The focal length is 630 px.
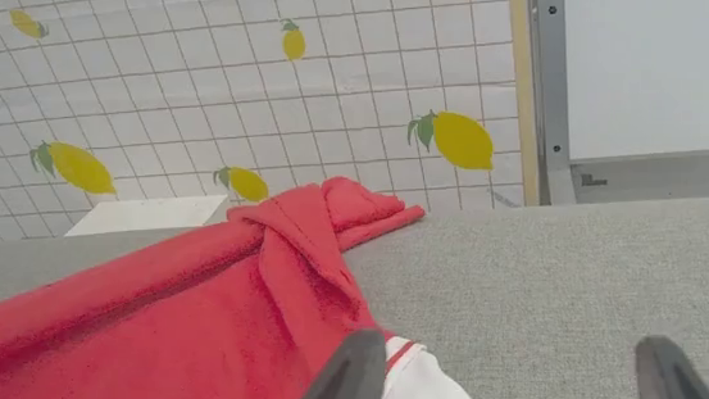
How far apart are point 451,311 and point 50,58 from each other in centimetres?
85.6

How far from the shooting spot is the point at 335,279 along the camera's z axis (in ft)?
1.103

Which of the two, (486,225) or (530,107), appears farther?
(530,107)

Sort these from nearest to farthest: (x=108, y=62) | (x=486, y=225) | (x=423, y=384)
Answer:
(x=423, y=384), (x=486, y=225), (x=108, y=62)

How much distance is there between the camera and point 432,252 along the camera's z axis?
371mm

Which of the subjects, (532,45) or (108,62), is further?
(108,62)

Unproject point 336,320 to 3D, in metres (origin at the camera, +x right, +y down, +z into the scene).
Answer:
(-0.008, 0.059, 0.313)

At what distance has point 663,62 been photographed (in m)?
0.966

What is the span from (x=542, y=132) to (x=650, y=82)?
21.3 centimetres

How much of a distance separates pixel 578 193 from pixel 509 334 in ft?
2.909

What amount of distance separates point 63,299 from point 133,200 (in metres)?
0.770

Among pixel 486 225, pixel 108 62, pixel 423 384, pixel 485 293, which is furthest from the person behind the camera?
pixel 108 62

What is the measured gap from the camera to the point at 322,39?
887 mm

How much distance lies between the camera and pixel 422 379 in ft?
0.811

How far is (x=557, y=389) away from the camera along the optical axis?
0.813ft

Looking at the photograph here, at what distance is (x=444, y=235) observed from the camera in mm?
390

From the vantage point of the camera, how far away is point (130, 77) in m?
0.983

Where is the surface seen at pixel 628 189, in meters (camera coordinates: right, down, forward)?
(0.489, -0.024, 1.075)

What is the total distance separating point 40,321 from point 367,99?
0.636 m

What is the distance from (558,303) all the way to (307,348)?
0.124 m

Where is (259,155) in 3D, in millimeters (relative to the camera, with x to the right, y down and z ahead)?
(-132, -61, 998)

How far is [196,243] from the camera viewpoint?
15.53 inches

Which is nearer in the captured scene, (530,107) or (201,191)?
(530,107)
